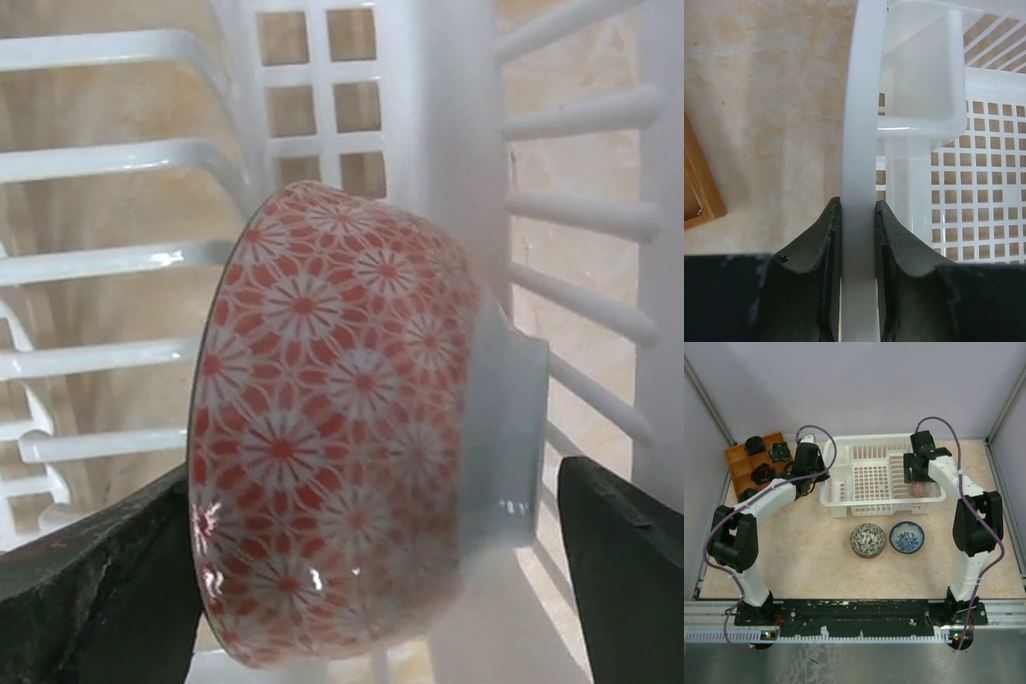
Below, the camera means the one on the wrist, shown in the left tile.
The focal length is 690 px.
**To grasp the orange-red bowl located at (333, 422), what opening width is needed?
(1) 12.3 cm
(2) 6.4 cm
(3) 23.7 cm**
(2) 6.4 cm

**Estimate depth: the orange-red bowl located at (333, 422).
(1) 16.0 cm
(2) 10.7 cm**
(2) 10.7 cm

